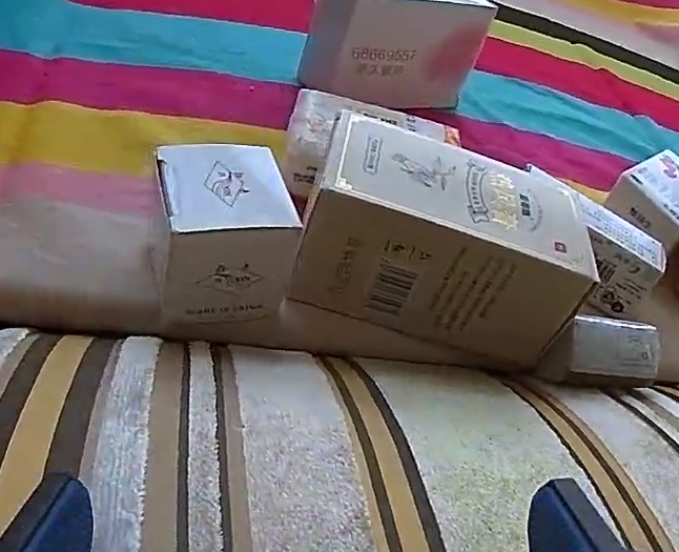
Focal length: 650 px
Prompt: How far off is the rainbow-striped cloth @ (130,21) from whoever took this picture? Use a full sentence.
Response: The distance from the camera to the rainbow-striped cloth @ (130,21) is 327 mm.

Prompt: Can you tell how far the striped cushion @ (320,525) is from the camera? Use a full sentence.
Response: In camera coordinates, the striped cushion @ (320,525) has a depth of 132 mm.

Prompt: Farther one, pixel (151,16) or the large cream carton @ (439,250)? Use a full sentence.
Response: Of pixel (151,16) and the large cream carton @ (439,250), the one farther from the camera is pixel (151,16).

